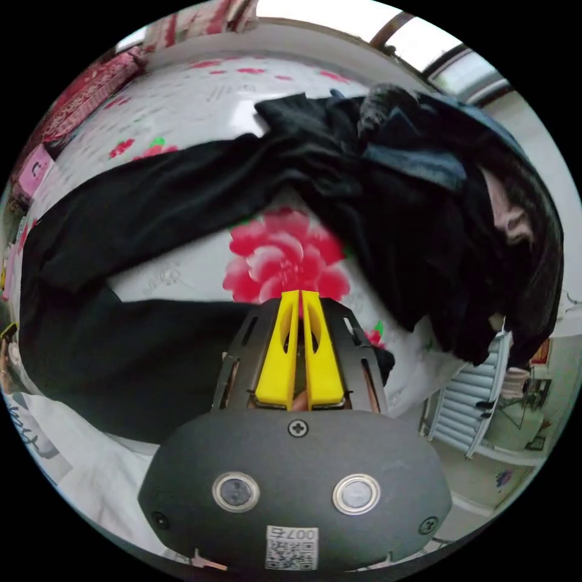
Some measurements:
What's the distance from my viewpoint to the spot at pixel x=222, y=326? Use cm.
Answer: 25.8 centimetres
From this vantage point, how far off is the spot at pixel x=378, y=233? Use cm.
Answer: 31.6 centimetres
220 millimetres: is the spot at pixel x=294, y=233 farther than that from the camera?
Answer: yes
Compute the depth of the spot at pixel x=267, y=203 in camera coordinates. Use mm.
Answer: 317 millimetres
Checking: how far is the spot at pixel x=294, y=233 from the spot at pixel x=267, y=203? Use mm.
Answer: 84 millimetres
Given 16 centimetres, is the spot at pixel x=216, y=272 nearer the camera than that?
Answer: no
